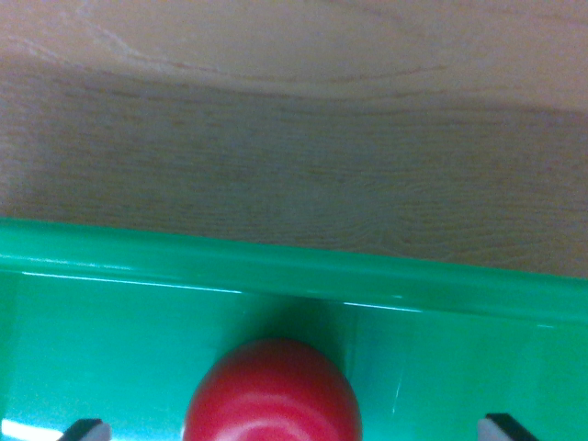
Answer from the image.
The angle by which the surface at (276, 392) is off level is 37 deg.
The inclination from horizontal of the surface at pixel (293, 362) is 74 deg.
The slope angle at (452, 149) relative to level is 0 deg.
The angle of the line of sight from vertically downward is 2 deg.
